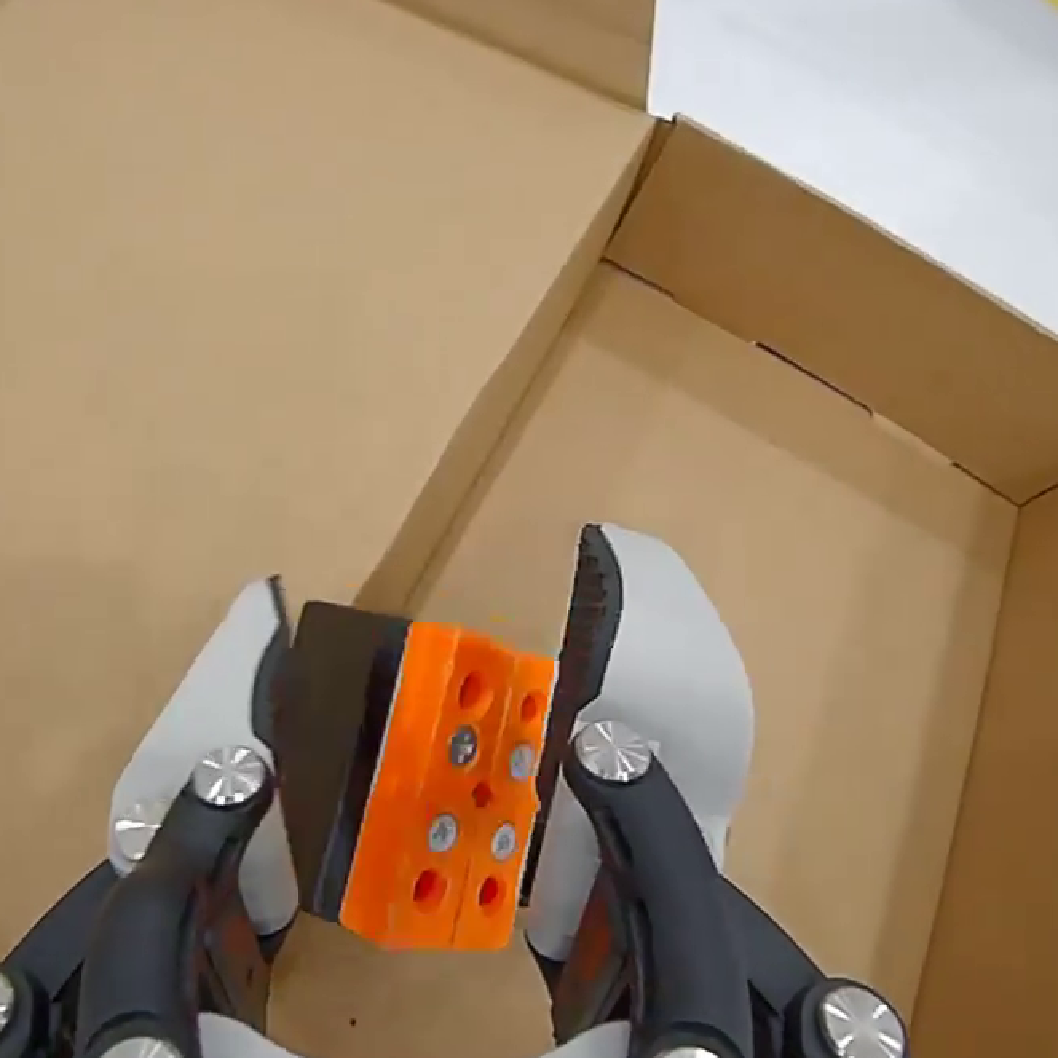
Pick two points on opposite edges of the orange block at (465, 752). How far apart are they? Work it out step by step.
True size ≈ 5.4 cm
Edges: (419, 950), (492, 639)
Size in pixels = √((492 − 419)² + (950 − 639)²) = 319 px
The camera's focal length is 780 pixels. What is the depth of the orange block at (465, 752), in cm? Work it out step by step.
Distance from the camera = focal length × true size / size in pixels = 780 × 5.4 / 319 = 13.2 cm
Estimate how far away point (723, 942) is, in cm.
7.2
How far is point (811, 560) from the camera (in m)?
0.281
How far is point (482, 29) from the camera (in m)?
0.248
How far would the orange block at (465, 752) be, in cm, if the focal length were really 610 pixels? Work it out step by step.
Distance from the camera = focal length × true size / size in pixels = 610 × 5.4 / 319 = 10.3 cm
